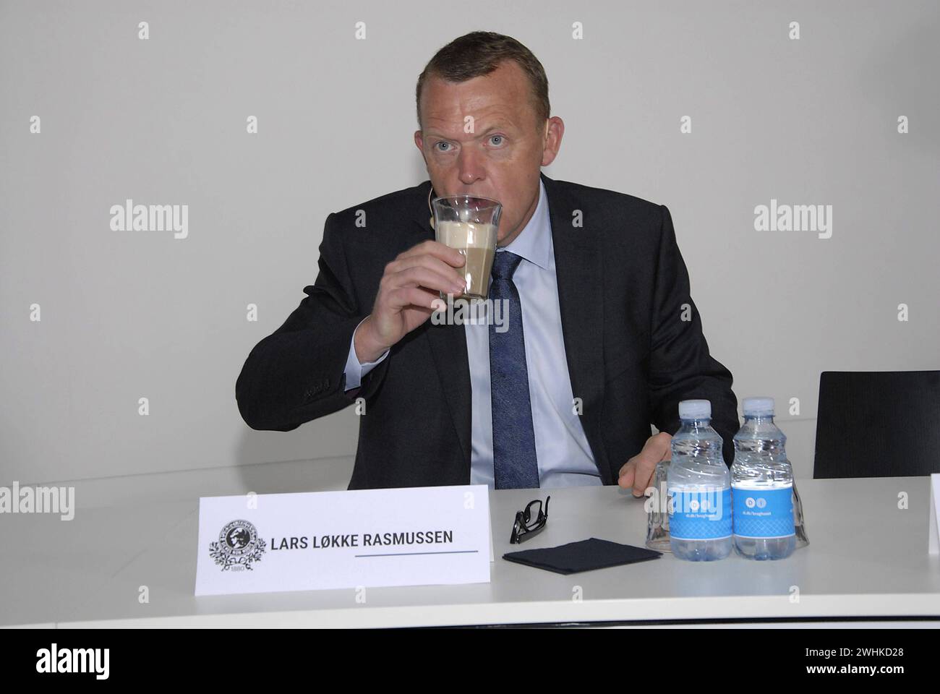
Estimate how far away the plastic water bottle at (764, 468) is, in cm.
128.3
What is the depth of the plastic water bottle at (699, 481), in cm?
128.1
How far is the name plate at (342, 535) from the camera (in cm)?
123.2
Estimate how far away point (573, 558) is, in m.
1.322
